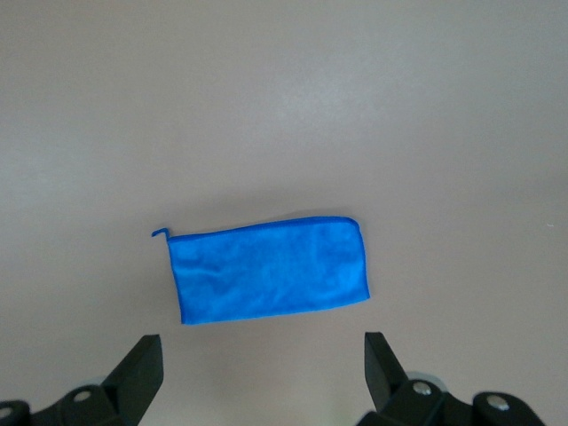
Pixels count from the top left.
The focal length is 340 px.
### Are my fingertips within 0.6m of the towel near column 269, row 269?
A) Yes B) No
A

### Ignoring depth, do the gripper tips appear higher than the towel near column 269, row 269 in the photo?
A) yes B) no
B

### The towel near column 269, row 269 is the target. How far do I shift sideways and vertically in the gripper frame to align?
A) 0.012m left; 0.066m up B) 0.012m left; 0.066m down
B

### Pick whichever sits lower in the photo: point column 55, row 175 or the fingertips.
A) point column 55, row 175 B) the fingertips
B

